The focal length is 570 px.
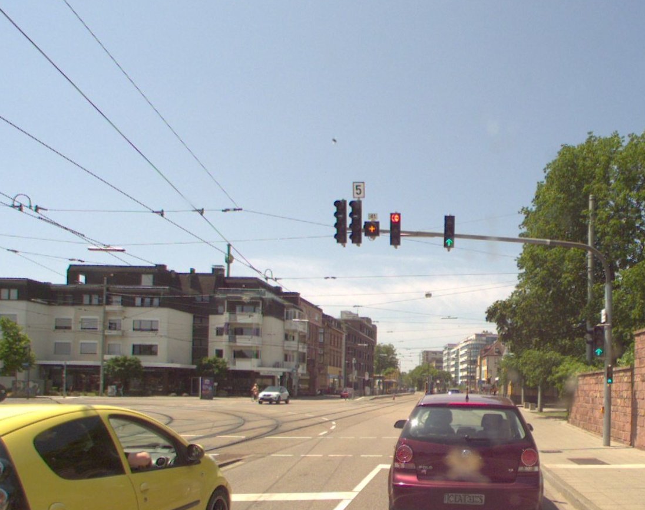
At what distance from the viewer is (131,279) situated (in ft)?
251

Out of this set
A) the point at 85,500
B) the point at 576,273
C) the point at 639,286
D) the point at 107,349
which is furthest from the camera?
the point at 107,349

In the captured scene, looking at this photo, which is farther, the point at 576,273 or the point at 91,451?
the point at 576,273

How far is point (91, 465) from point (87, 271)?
77.9m

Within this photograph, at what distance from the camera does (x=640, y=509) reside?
5603 millimetres

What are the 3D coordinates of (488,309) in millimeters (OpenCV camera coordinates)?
(8270, 2482, 27842)

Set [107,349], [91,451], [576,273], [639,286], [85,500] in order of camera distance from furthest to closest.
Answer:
[107,349] > [576,273] > [639,286] > [91,451] > [85,500]

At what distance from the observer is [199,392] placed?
209ft

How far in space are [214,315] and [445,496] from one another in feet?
240

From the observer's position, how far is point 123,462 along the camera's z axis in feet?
14.4

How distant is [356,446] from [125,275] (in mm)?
66752

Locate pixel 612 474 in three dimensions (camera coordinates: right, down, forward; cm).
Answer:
(477, 347, 826)

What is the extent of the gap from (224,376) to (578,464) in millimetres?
62931

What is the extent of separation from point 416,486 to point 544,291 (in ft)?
71.8

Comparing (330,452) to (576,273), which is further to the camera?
(576,273)

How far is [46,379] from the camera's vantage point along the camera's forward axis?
7290 centimetres

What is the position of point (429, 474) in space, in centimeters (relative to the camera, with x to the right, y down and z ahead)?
(101, 205, 519)

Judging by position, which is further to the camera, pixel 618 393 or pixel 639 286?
pixel 639 286

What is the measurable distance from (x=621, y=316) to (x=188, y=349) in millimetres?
62472

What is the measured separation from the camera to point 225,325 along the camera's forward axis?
245 feet

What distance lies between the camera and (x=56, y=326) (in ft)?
242

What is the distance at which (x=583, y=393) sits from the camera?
1856 centimetres

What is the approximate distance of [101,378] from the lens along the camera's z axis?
64041 mm
